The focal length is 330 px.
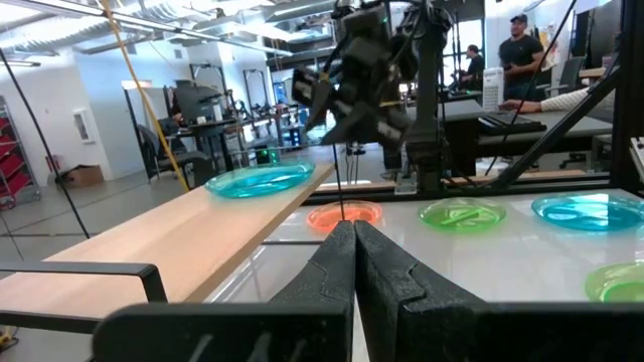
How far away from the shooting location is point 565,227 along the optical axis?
0.515 m

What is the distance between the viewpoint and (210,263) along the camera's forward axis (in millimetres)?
257

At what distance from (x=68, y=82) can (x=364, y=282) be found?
261.21 inches

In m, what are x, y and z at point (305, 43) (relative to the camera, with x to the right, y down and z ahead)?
(-0.298, -2.146, 4.966)

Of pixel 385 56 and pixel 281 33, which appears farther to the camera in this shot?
pixel 281 33

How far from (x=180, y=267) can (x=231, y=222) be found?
89 millimetres

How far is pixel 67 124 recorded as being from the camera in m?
5.192

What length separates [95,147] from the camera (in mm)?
5319

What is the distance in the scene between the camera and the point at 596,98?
609mm

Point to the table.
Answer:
(574,129)

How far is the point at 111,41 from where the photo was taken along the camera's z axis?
5054 millimetres

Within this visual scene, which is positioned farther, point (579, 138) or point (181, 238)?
point (579, 138)

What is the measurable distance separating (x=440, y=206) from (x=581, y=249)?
240 mm

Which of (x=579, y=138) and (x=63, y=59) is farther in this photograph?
(x=63, y=59)

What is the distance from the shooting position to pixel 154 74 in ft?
15.958

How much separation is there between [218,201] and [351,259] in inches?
14.73

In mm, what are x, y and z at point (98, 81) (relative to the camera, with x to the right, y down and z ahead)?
(-3648, -1642, 5182)

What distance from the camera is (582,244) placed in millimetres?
465
